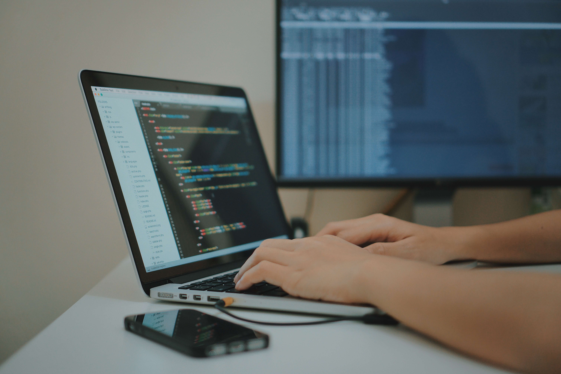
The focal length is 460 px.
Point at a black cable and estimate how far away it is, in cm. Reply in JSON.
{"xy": [364, 318], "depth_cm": 34.7}
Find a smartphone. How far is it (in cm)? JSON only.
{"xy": [195, 332], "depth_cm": 31.8}
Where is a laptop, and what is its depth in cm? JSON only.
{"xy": [190, 189], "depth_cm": 48.1}
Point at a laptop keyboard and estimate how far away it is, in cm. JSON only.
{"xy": [230, 285], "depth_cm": 41.2}
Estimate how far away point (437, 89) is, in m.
0.70
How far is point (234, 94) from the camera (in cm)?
59.5
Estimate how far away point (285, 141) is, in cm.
70.9
